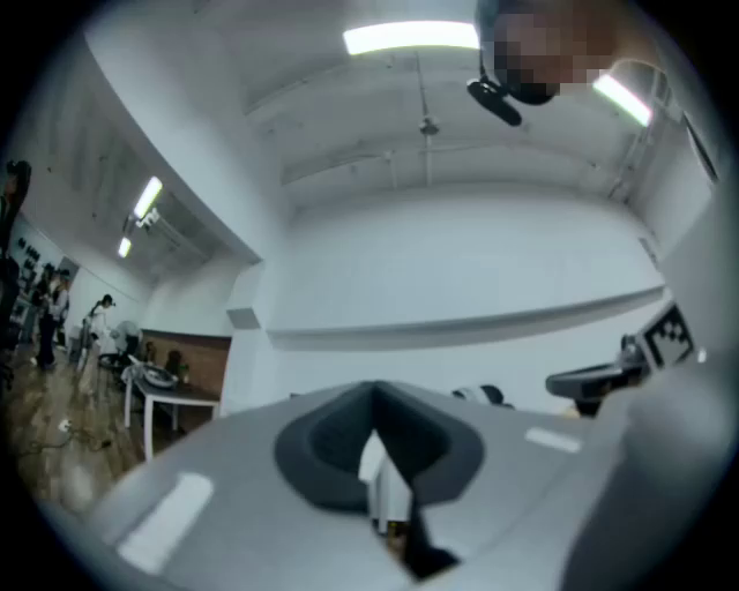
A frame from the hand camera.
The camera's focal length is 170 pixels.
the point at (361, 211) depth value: 177.1 centimeters
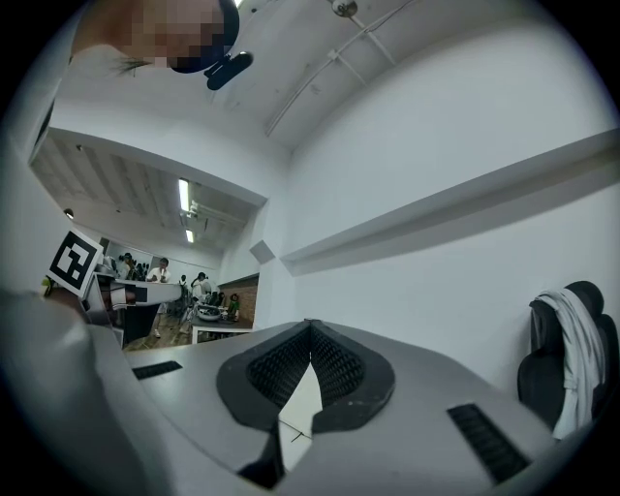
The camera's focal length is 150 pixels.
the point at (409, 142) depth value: 55.2 centimeters
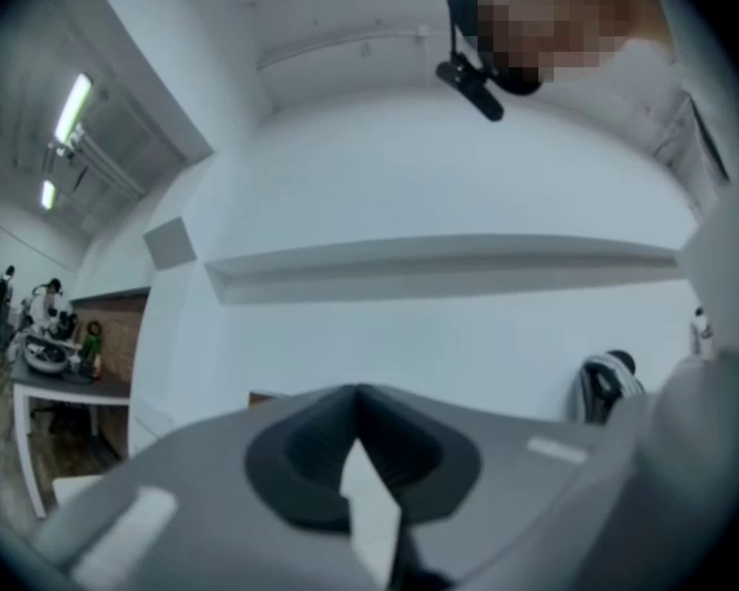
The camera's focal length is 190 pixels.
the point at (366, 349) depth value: 64.0 centimeters
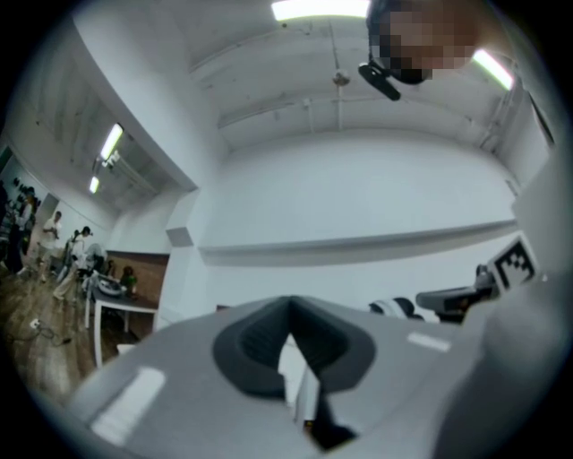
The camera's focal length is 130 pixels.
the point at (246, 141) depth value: 180.2 centimeters
